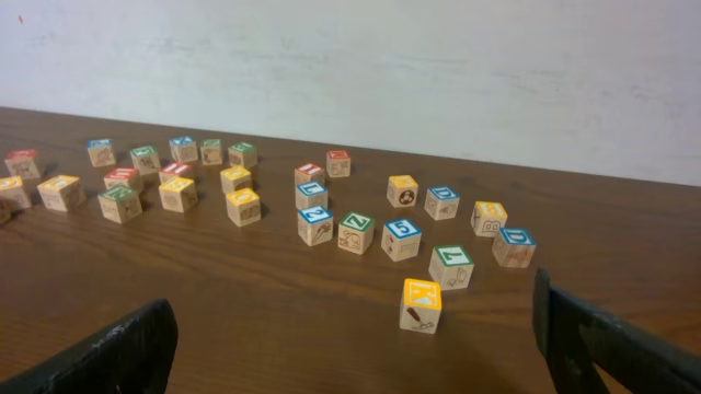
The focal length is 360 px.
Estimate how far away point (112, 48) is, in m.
0.616
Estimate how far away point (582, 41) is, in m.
0.491
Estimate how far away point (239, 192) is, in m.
0.416
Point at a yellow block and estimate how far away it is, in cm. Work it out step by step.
Pixel: (422, 291)
Opposite edges: (404, 291), (439, 296)
Span in pixels = √((439 - 404)² + (296 - 291)²) = 35 px
Physical span ≈ 2.8 cm
Distance = focal length · physical span / span in pixels = 360 · 2.8 / 35 = 28.8 cm
